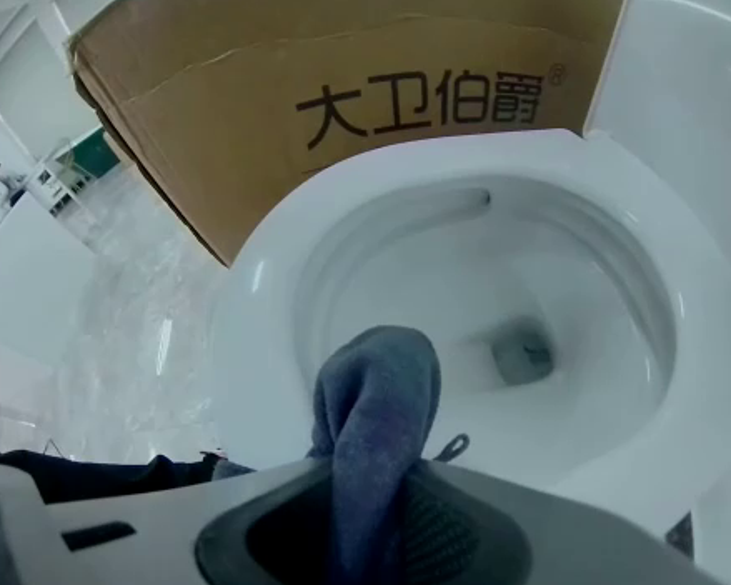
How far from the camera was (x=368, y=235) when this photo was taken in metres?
0.262

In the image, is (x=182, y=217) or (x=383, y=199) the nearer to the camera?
(x=383, y=199)

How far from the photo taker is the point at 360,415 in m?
0.090

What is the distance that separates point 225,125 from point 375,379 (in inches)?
13.95

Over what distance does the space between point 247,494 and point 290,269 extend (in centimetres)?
16.5

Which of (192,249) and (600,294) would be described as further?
(192,249)

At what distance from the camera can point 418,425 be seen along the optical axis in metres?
0.092

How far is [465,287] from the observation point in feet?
1.064

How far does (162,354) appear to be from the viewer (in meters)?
0.633

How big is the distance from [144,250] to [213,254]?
2.885ft

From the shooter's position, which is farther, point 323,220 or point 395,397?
point 323,220

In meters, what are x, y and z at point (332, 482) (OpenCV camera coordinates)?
(-0.013, 0.070, 0.077)

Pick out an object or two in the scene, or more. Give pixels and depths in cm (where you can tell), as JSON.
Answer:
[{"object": "toilet seat", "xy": [260, 309]}, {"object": "dark blue cloth", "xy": [378, 400], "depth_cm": 9.3}]

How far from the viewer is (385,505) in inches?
2.87

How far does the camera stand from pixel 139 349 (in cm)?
65.5

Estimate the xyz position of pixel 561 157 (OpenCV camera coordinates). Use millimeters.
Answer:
(203, -150, 215)

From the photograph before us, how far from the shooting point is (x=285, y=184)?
359 mm

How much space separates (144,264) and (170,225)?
213mm
